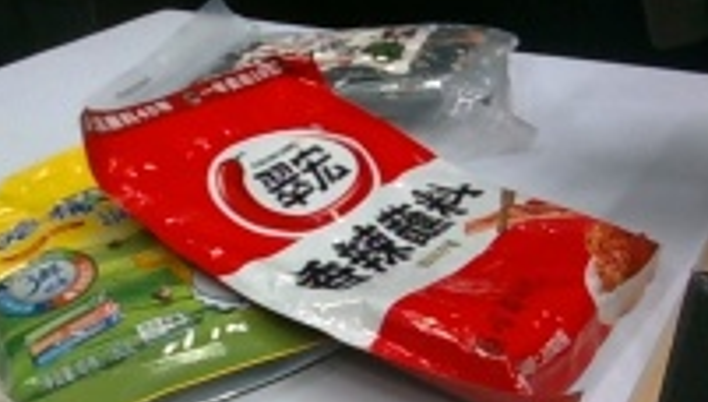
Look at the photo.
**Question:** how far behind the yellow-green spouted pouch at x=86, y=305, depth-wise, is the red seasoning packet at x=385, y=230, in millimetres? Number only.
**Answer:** 55

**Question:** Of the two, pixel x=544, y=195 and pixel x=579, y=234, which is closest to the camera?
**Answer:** pixel x=579, y=234

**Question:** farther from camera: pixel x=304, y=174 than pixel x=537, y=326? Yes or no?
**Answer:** yes

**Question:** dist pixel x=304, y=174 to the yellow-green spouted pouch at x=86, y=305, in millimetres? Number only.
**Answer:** 117

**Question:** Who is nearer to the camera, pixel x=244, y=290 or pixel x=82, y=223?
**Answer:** pixel x=244, y=290

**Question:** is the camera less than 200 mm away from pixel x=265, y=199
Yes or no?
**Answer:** no

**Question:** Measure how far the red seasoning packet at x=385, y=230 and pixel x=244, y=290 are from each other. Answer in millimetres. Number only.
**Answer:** 72

